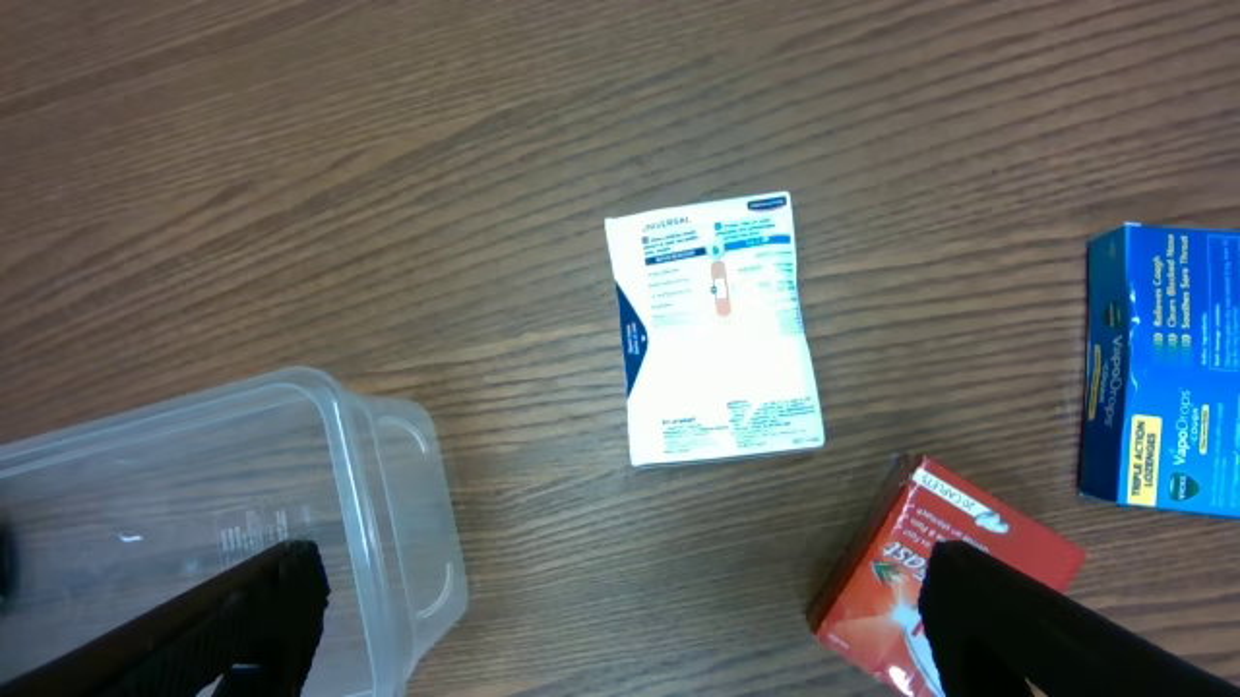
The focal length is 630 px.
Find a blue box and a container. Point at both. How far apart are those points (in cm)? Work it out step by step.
Blue box: pixel (1159, 434), depth ≈ 24.1 cm
Container: pixel (152, 494), depth ≈ 34.0 cm
Offset across the image ≈ 46.7 cm
Depth offset = 34.0 - 24.1 = 9.9 cm
Distance = √(offset across the image² + depth offset²) = √(46.7² + 9.9²) = 47.7 cm
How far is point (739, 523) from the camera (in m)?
0.292
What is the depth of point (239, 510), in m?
0.331
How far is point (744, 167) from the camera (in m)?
0.307
